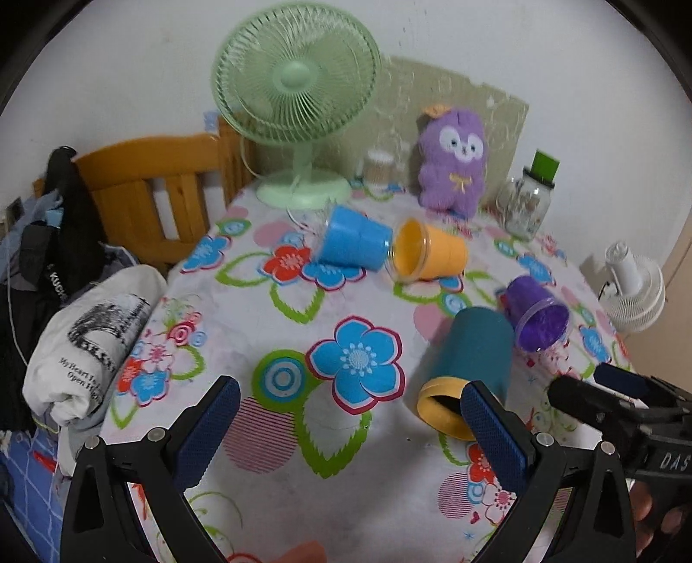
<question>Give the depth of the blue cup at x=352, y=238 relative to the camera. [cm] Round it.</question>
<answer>Approximately 28 cm.</answer>
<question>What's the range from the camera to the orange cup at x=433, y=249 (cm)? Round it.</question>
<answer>Approximately 27 cm.</answer>
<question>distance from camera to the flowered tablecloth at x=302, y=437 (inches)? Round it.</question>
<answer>Approximately 7 in.</answer>
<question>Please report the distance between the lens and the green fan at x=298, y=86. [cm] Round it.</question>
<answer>Approximately 23 cm.</answer>
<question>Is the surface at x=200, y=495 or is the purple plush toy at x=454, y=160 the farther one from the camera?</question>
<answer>The purple plush toy at x=454, y=160.</answer>
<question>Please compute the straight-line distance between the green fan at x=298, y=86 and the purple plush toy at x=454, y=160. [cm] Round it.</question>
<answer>Approximately 30 cm.</answer>
